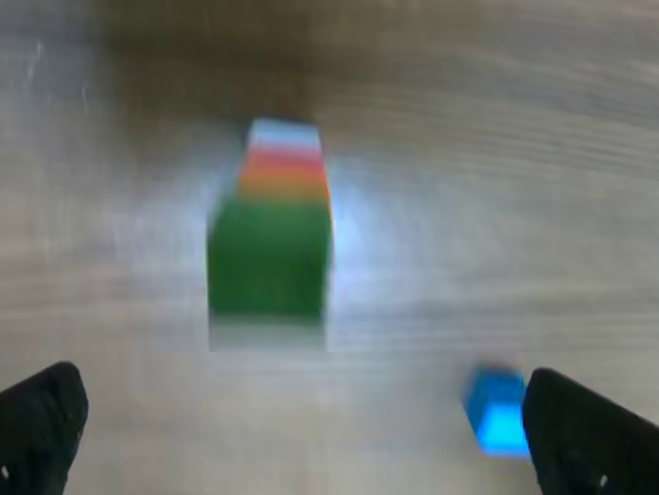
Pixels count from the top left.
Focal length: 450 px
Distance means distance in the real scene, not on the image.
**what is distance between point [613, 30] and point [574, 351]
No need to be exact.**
My estimate is 15 cm.

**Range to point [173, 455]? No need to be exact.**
It's 25 cm away.

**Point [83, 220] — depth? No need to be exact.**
I'd estimate 19 cm.

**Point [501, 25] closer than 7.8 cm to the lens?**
No.

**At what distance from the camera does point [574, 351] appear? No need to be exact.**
I'd estimate 24 cm.

